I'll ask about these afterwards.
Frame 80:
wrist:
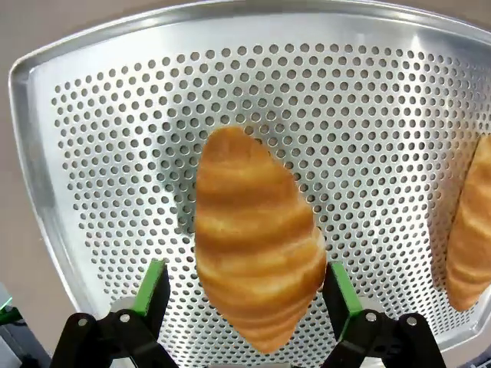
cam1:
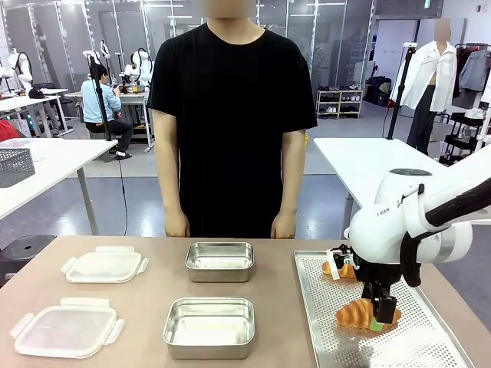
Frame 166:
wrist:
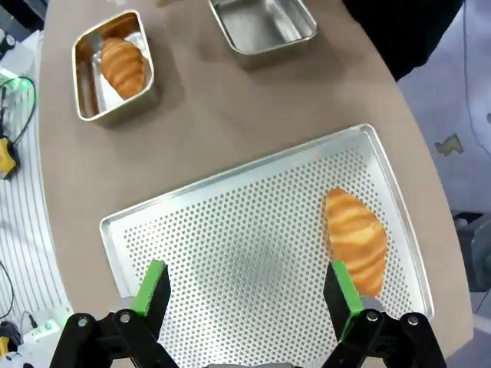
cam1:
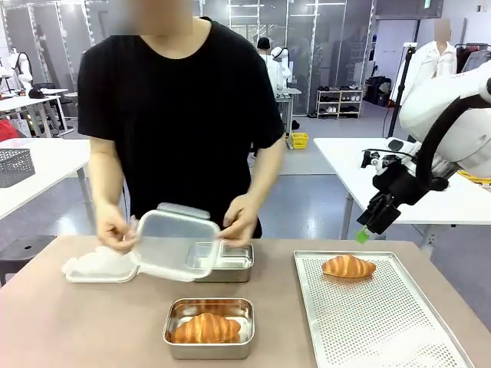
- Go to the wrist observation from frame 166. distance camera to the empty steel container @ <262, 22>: 401 millimetres.
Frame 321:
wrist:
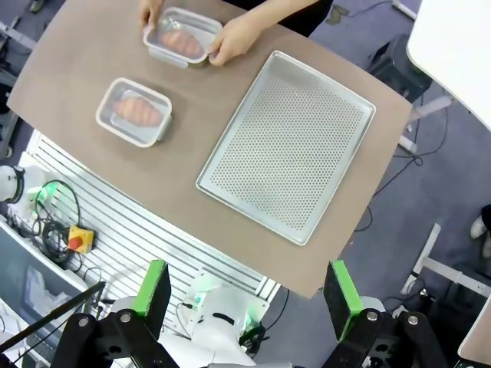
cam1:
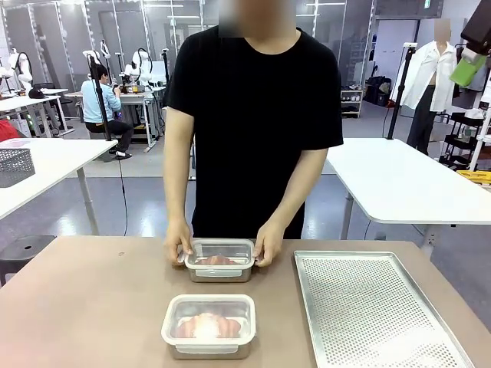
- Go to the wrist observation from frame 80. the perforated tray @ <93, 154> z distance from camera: 148 millimetres.
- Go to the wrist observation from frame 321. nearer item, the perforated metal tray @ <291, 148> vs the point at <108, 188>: The perforated metal tray @ <291, 148>.
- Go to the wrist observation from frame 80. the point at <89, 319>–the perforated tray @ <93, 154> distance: 102 millimetres.
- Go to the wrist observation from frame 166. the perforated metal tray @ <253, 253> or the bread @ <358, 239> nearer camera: The bread.
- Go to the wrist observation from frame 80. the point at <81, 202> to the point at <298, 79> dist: 150 millimetres.
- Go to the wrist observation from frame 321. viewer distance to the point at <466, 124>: 1499 millimetres.
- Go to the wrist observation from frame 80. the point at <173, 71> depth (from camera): 135 millimetres.
